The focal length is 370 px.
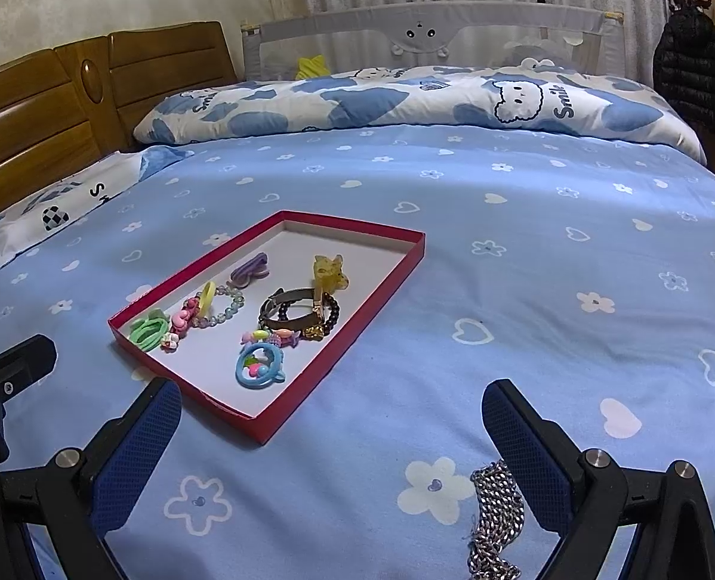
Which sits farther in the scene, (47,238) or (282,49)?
(282,49)

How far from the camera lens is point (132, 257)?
0.494 metres

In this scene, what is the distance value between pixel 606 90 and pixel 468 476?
1285 mm

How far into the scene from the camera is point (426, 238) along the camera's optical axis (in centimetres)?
44.1

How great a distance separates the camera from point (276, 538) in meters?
0.164

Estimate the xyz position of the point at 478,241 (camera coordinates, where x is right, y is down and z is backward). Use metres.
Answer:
(0.146, -0.057, -0.425)

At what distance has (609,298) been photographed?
1.017 ft

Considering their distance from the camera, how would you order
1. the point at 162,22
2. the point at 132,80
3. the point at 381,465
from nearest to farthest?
the point at 381,465 < the point at 132,80 < the point at 162,22

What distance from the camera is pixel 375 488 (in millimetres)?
190

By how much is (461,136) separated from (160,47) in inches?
53.94

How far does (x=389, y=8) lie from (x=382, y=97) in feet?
2.491

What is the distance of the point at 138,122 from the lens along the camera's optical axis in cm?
118.7

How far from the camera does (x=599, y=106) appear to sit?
2.622 feet

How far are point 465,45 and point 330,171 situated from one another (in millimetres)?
1164

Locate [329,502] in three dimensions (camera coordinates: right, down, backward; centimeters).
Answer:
(-1.4, 12.1, -18.4)

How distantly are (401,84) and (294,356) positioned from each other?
3.354ft

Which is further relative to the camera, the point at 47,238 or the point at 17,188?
the point at 17,188

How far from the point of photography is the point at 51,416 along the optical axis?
22.8 cm

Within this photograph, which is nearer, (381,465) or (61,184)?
(381,465)

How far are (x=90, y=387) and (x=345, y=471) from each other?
0.241 metres

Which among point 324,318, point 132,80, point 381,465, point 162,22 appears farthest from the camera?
point 162,22

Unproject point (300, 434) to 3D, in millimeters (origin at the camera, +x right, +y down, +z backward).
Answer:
(-36, 95, -226)

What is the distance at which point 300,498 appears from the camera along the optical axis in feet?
0.609
